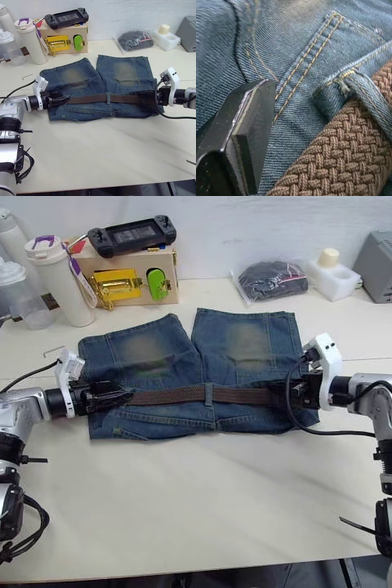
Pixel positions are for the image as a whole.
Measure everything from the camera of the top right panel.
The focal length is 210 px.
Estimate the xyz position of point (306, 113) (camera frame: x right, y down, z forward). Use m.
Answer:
(0.006, 0.007, 0.108)

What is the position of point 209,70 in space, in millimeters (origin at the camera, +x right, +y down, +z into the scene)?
(-31, -10, 82)

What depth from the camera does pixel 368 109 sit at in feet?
0.296

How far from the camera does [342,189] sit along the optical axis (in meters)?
0.078

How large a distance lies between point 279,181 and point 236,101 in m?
0.034

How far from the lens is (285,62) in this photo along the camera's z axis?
11.3 centimetres

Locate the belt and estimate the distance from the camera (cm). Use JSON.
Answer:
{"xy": [359, 147], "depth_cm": 8.5}

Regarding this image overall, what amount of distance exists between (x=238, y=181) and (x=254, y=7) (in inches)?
2.71

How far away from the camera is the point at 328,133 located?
8.8 cm

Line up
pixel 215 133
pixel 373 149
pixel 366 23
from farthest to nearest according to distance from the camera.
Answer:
1. pixel 366 23
2. pixel 373 149
3. pixel 215 133

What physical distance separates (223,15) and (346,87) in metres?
0.058

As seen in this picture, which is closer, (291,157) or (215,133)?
(215,133)

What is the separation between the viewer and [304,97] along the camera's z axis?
110mm

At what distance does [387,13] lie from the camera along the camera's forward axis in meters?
0.152

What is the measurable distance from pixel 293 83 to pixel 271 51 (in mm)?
20

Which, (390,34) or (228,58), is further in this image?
(390,34)

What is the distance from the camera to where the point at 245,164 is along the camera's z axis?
66 millimetres

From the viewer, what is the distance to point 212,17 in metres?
0.075
